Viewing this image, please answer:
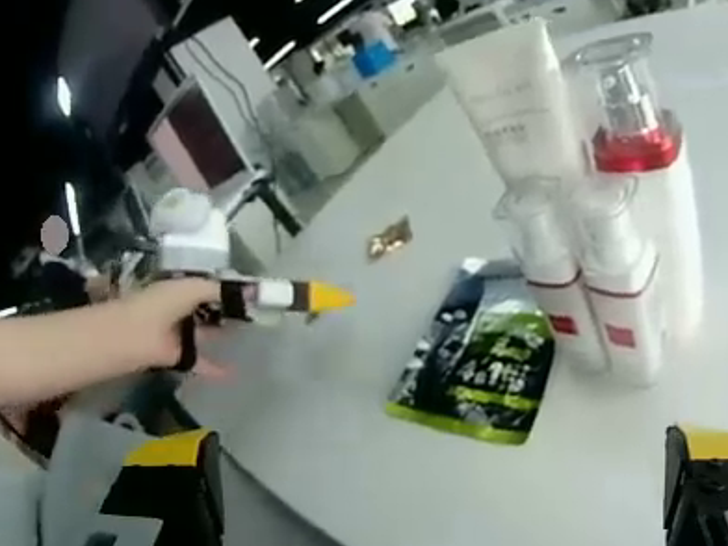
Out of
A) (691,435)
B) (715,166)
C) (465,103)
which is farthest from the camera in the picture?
(715,166)

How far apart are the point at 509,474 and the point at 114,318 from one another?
0.285m

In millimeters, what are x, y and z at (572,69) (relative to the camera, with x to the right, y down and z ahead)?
(78, -80, 123)

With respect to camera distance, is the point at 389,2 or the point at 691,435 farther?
the point at 389,2

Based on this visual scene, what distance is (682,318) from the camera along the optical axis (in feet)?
0.512

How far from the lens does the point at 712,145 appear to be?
247mm

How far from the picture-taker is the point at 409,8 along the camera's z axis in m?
3.898

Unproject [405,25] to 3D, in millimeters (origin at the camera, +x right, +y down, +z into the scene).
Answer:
(374, -2967, 4042)

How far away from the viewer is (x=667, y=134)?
0.111 m

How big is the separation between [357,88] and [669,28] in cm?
278.5

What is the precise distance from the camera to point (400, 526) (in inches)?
8.01

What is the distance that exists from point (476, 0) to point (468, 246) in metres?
4.551

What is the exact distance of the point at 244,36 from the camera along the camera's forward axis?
3.990 meters

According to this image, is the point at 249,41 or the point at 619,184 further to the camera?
the point at 249,41

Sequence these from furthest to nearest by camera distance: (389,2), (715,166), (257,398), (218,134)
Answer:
(389,2), (218,134), (257,398), (715,166)

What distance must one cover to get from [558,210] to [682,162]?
59 mm

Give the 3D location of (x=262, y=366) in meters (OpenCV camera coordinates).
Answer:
(-0.124, 0.111, 0.456)

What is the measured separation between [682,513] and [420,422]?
0.208m

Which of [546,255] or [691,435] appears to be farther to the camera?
[546,255]

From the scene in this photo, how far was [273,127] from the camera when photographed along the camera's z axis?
3.935 meters

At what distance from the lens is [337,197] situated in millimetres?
793

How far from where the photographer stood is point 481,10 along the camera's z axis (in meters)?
1.563

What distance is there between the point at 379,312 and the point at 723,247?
30.9 centimetres
